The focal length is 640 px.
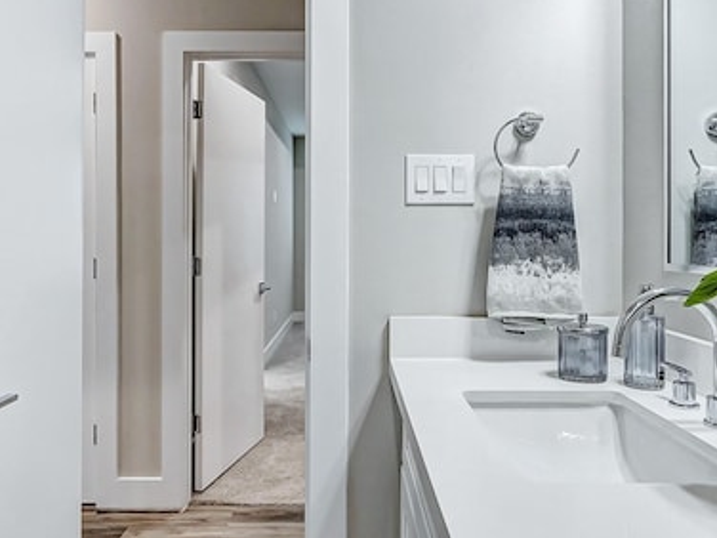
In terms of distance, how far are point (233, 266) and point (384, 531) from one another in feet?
5.94

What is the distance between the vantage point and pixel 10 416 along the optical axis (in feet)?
3.89

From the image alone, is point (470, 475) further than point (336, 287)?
No

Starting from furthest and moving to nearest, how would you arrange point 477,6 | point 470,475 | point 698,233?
point 477,6 → point 698,233 → point 470,475

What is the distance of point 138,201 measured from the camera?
2.62 m

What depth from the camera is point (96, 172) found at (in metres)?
2.59

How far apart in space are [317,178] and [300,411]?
295 cm

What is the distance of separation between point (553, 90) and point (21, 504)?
1.40 metres

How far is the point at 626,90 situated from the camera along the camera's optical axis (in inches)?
56.9

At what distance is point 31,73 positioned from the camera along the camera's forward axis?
1228mm

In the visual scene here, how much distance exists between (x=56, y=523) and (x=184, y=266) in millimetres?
1319

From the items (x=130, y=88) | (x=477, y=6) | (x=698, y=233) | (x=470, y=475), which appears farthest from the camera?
(x=130, y=88)

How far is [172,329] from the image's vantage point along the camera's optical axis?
2.60 meters

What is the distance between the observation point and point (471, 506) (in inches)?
25.2

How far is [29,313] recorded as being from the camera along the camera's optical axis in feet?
4.05

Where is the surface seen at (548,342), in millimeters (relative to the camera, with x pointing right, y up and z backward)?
(442, -169, -1469)

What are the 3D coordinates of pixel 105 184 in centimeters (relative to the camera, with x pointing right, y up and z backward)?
(-101, 34, -258)

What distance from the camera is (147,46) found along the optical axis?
8.48ft

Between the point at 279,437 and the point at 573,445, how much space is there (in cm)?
258

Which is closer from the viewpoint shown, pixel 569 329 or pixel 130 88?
pixel 569 329

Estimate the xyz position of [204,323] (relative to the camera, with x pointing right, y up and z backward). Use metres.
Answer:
(-0.66, -0.23, -2.78)

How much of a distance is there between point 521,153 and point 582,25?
1.09 feet
